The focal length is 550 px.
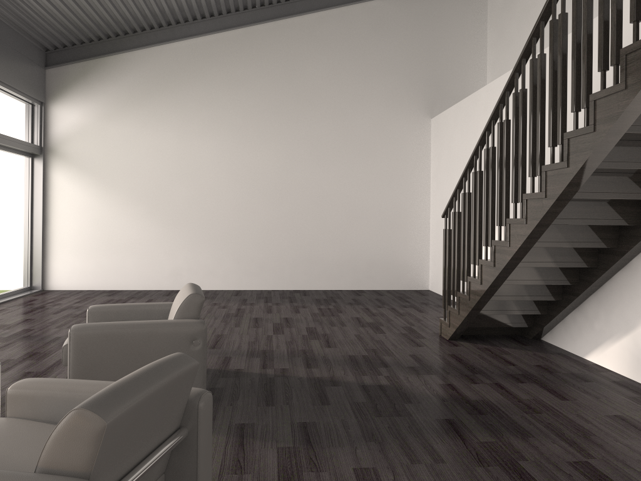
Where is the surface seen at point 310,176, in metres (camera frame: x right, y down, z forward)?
(-0.18, -0.72, 9.55)

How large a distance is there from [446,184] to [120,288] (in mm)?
5632

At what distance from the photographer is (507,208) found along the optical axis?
14.2ft

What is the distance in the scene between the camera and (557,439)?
10.1 feet

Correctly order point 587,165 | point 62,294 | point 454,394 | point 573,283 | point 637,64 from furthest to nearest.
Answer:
1. point 62,294
2. point 573,283
3. point 454,394
4. point 587,165
5. point 637,64

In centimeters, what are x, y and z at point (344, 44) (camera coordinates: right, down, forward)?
(42, -302, 961)

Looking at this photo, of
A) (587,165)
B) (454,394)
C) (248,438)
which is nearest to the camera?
(248,438)

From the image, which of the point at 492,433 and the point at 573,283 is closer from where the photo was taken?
the point at 492,433

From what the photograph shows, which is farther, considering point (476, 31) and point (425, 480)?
point (476, 31)

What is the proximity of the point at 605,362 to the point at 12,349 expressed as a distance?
521 cm

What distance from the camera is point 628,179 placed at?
3733mm

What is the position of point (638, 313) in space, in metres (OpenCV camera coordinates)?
(2.43, 0.72, 4.23)

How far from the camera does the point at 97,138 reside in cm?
923

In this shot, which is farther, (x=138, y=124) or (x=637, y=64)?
(x=138, y=124)

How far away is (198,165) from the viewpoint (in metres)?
9.38

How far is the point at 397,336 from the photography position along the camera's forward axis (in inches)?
229

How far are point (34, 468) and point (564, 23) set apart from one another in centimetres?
363

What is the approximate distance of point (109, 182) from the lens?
9.24 m

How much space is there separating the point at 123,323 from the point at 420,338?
323 centimetres

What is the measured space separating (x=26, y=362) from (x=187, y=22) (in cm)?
656

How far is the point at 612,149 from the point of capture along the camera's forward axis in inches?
135

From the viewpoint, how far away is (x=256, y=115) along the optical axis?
31.1 feet

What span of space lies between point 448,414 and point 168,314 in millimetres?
2202
